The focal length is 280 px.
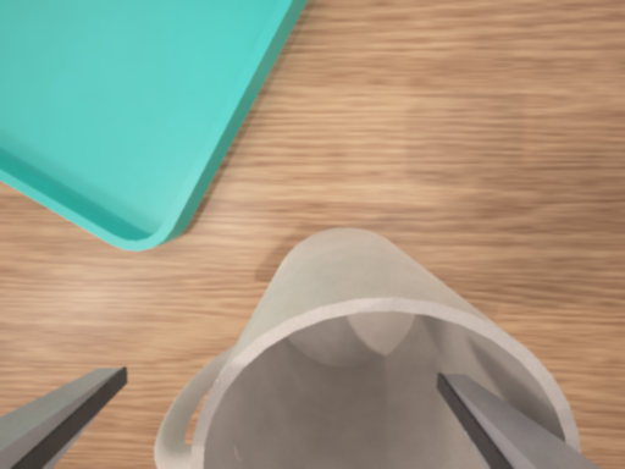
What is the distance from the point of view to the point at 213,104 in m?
0.16

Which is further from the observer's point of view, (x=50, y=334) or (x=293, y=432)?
(x=50, y=334)

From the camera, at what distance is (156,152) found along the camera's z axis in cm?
16.3

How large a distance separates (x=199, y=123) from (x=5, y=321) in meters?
0.18

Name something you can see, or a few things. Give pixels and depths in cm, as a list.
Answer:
- mug (353, 370): 17.5 cm

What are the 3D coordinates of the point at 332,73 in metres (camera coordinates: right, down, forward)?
(0.011, -0.088, 0.156)

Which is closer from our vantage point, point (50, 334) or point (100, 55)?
point (100, 55)

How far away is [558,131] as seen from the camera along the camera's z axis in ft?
0.51

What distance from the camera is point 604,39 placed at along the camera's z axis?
149 mm

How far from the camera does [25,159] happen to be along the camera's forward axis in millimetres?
167

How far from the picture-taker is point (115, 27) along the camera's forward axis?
0.15 meters

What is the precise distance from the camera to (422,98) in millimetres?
157

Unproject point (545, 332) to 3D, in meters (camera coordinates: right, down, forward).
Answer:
(0.143, 0.061, 0.175)

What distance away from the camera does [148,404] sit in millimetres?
193

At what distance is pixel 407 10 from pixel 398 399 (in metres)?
0.20

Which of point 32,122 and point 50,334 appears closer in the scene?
point 32,122

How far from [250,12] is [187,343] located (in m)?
0.20

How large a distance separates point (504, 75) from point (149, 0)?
194 mm
